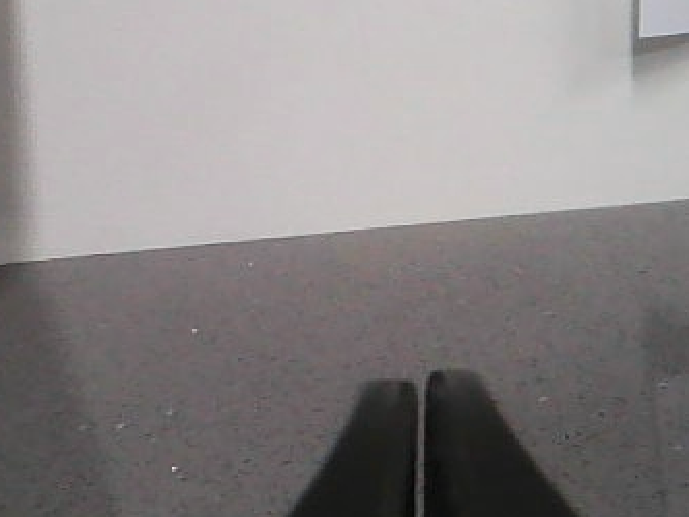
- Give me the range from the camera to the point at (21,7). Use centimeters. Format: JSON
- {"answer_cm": 65.3}
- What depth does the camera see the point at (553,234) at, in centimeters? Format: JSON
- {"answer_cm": 63.7}
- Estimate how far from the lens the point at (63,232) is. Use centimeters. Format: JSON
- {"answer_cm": 70.4}
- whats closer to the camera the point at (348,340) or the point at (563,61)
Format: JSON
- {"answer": "point at (348,340)"}
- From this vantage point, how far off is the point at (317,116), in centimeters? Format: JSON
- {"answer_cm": 66.8}
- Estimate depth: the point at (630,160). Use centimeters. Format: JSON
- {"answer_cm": 66.5}
